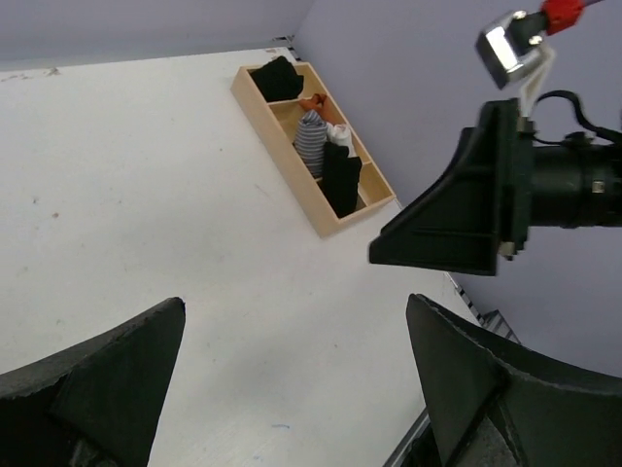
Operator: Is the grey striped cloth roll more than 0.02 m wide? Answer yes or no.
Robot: Yes.
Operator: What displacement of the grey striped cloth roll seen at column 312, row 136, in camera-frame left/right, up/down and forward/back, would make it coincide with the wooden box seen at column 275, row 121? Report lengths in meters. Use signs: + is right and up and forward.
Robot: (-0.059, +0.030, +0.019)
